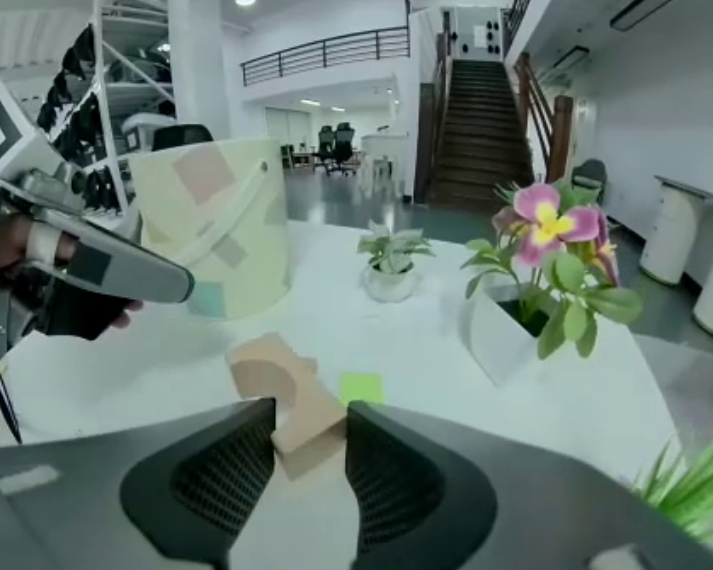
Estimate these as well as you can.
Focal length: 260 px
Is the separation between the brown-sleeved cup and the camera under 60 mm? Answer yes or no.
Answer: No brown-sleeved cup in this image
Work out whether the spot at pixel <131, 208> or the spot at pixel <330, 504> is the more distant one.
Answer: The spot at pixel <131, 208>
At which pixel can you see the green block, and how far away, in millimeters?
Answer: <361, 388>, 168 mm
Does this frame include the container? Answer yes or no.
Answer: Yes
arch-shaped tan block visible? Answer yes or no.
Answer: Yes
